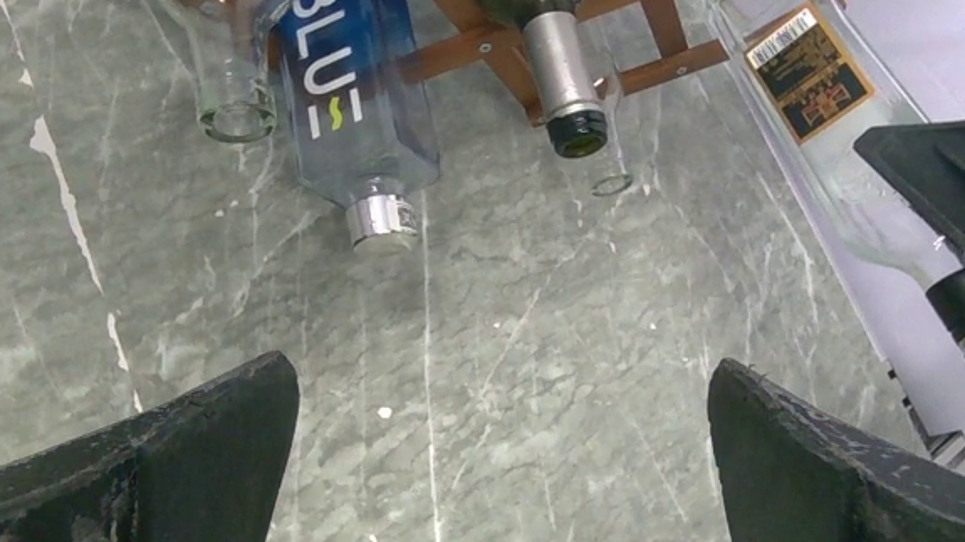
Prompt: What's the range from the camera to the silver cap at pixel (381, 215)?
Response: Somewhere near 363 mm.

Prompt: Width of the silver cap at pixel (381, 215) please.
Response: I'd put it at 33 mm.

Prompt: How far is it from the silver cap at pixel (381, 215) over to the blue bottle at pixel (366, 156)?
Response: The distance is about 30 mm.

